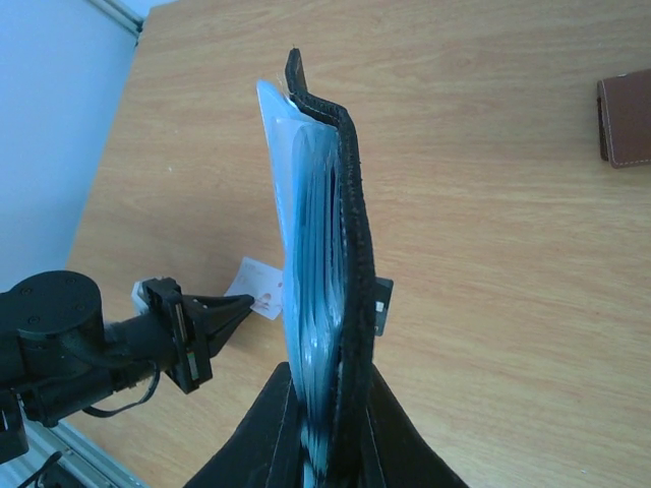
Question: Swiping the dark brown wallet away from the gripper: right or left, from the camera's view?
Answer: Right

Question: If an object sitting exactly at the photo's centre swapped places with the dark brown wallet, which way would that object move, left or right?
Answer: Right

